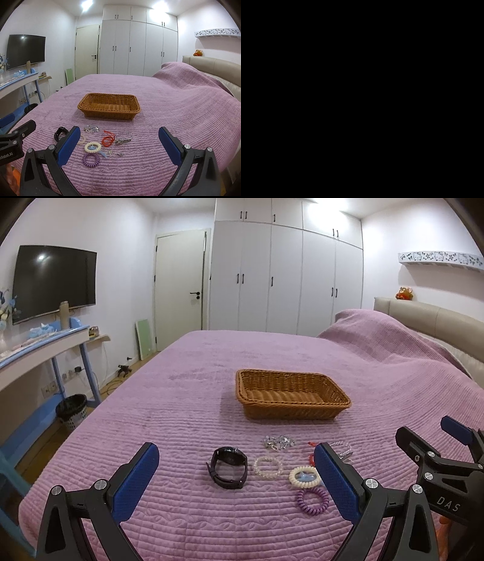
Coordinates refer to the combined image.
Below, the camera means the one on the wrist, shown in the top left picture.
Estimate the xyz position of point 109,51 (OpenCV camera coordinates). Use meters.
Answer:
(-0.263, -1.206, 2.037)

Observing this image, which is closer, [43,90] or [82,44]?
[43,90]

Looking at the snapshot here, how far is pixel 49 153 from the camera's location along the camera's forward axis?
5.1 cm

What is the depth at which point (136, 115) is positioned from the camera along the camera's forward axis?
0.464 meters

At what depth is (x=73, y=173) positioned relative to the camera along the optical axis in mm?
168

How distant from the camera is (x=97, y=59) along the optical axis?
8.567 feet

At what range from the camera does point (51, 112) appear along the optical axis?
1.366ft

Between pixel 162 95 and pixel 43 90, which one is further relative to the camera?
pixel 43 90

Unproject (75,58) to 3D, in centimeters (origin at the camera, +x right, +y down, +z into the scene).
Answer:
(-147.6, -139.9, 258.3)

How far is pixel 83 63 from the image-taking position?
2.668 meters

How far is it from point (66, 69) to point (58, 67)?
15.05 inches

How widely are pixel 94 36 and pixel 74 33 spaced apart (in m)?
0.741

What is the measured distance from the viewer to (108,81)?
1.065 m

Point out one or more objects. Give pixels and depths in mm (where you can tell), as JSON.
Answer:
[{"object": "wicker basket", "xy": [109, 112], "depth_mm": 377}, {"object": "clear bead bracelet", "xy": [124, 135]}]

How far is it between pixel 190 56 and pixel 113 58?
176.8cm

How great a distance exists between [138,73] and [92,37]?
1.839 meters

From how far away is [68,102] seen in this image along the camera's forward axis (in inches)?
21.34

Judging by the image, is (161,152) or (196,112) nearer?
(161,152)
